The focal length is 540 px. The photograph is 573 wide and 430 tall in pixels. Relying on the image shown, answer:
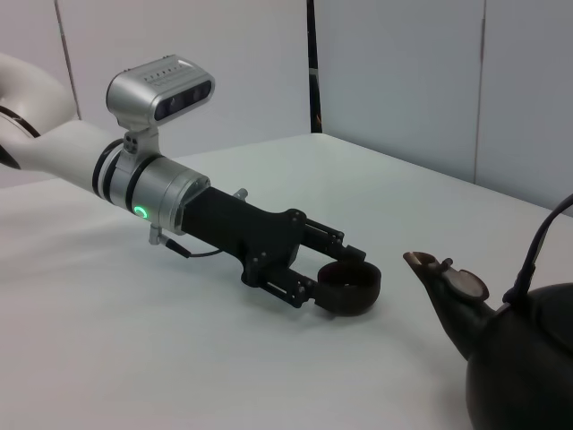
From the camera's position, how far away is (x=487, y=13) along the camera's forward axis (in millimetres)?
641

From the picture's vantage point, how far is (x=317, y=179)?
0.77 meters

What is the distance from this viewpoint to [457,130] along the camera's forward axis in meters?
0.73

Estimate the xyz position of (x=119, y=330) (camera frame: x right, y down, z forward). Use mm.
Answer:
(-138, 91, 434)

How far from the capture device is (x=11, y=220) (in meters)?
0.68

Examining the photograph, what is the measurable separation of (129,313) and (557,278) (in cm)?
36.9

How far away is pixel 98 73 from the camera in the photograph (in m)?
0.82

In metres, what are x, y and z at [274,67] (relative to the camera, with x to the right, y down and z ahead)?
(-0.031, -0.259, 0.946)

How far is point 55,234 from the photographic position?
62.7 cm

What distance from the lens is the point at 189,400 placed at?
353mm

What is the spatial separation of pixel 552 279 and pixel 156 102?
36.2 cm

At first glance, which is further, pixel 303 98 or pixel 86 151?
pixel 303 98

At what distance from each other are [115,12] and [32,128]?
1.325 ft

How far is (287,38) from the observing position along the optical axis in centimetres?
93.9

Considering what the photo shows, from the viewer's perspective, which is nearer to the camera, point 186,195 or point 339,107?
point 186,195

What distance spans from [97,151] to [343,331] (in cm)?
25.1

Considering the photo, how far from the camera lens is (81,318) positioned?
17.83 inches

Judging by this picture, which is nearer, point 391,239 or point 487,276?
point 487,276

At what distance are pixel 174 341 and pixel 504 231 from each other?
361 mm

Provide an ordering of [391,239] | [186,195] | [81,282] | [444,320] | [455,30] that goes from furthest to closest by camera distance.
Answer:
[455,30]
[391,239]
[81,282]
[186,195]
[444,320]

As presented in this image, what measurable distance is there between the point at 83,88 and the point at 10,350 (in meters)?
0.51

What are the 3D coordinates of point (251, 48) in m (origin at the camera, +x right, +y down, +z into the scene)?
(-0.069, -0.281, 0.915)

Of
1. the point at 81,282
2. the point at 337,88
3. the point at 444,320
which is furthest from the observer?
the point at 337,88
